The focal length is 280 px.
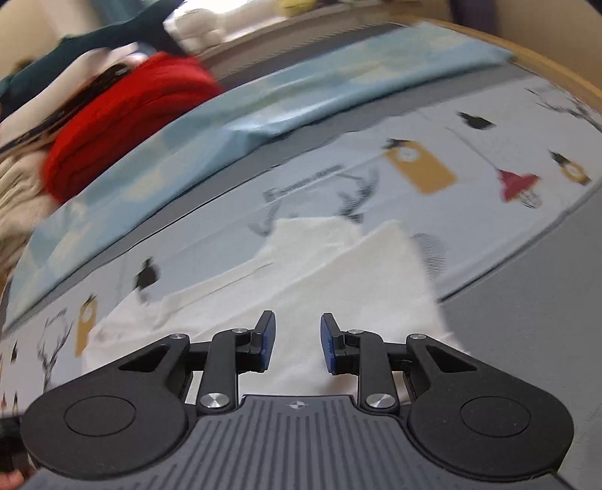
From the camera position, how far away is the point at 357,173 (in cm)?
38.3

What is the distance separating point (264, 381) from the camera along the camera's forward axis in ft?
0.817

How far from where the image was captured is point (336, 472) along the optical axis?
38mm

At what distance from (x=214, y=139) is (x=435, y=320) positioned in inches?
20.25

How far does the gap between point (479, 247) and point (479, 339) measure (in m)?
0.101

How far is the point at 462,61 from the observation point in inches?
18.84

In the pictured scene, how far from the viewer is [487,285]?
23.2 centimetres

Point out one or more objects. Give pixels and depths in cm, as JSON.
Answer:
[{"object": "sheet", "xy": [488, 150], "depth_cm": 32.6}, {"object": "red folded garment", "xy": [124, 128], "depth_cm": 55.3}]

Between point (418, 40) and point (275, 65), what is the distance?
50.2 cm

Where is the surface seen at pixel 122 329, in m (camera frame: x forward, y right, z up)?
(0.346, -0.254, -0.112)

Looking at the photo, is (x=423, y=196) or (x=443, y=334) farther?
(x=423, y=196)

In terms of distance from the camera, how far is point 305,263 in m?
0.324

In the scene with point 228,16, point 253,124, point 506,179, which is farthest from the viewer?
point 228,16

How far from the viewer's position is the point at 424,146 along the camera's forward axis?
0.372m

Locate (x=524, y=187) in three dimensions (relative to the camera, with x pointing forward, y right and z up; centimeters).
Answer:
(27.3, 29.9, 8.6)

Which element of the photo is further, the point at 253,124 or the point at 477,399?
the point at 253,124

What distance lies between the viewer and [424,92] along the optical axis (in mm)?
466

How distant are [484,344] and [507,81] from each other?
1.991 feet
